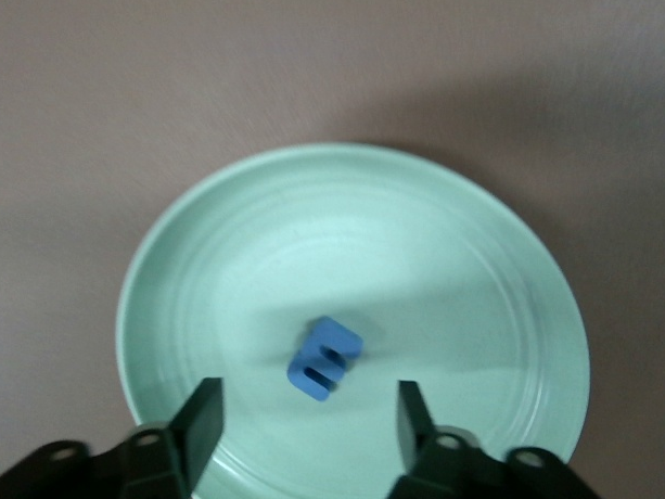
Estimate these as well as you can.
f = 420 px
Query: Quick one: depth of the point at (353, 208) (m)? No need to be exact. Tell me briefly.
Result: Close to 0.18 metres.
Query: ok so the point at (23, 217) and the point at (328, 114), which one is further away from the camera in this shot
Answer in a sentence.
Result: The point at (23, 217) is farther.
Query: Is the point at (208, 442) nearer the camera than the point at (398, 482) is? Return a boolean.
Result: false
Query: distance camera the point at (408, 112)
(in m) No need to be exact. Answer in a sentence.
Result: The camera is 0.17 metres from the point at (408, 112).
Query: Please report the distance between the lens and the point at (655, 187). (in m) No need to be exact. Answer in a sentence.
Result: It's about 0.16 metres away.
